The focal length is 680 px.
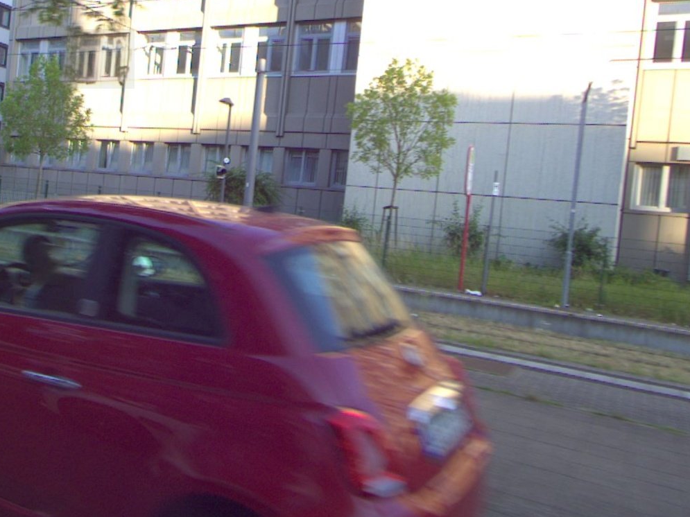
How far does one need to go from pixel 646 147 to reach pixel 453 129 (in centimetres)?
628

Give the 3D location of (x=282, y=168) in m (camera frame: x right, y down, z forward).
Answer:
(-2.78, -3.78, 29.56)

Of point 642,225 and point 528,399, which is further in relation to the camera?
point 642,225

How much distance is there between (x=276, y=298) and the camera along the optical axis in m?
2.28

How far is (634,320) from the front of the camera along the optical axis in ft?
52.3

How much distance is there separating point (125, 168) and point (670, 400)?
1171 inches

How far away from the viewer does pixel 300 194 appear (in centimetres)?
2919

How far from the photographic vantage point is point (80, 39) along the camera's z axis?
5.61 m

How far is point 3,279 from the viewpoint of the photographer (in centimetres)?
270

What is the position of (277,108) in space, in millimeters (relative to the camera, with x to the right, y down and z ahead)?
(-3016, -6337, 29681)

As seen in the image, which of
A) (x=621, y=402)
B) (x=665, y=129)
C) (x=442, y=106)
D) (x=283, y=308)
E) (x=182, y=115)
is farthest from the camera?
(x=182, y=115)

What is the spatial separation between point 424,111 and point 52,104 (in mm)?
15021

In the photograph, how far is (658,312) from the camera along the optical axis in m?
17.0

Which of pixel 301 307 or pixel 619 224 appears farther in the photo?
pixel 619 224

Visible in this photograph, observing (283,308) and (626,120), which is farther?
(626,120)

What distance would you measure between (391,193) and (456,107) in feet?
16.1

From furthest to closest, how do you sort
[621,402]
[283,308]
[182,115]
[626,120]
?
[182,115]
[626,120]
[621,402]
[283,308]

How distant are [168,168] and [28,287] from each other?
30807mm

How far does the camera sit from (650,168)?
987 inches

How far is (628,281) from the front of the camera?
68.9 ft

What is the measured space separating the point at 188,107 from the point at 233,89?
251 centimetres

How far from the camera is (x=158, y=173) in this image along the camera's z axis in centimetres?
3198

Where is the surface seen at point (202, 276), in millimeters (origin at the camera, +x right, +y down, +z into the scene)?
(-494, 60, 2323)
